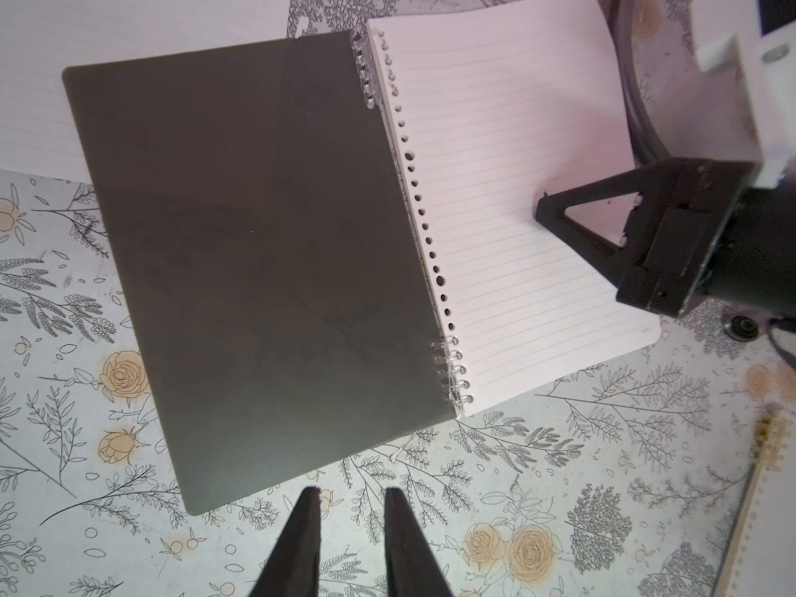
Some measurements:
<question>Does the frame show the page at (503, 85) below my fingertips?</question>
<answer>no</answer>
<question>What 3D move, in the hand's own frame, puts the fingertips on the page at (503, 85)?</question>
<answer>105 mm to the right; 115 mm up; 227 mm forward</answer>
